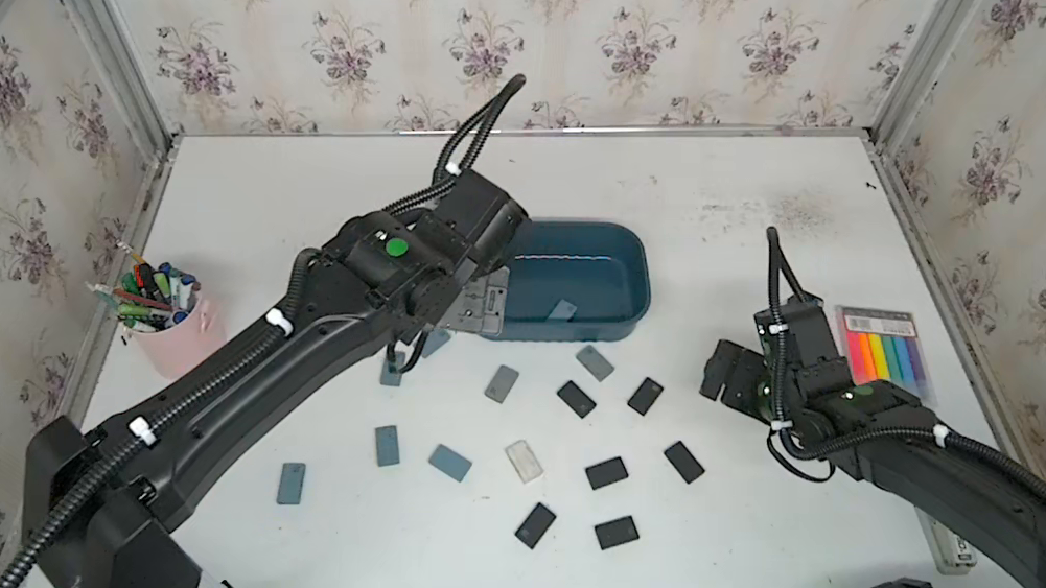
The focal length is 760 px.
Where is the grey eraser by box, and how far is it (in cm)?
(594, 363), 96.4 cm
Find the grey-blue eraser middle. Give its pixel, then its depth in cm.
(451, 465), 88.1 cm
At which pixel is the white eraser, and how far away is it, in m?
(519, 454), 0.885 m
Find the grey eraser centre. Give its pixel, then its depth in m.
(504, 378), 0.950 m
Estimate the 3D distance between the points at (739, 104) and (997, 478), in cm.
80.3
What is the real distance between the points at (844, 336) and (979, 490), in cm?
48.0
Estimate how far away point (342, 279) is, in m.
0.506
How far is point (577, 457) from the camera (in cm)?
88.5
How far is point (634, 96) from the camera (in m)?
1.226
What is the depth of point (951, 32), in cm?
108.4
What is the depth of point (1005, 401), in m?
0.984
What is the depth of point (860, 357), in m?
0.963
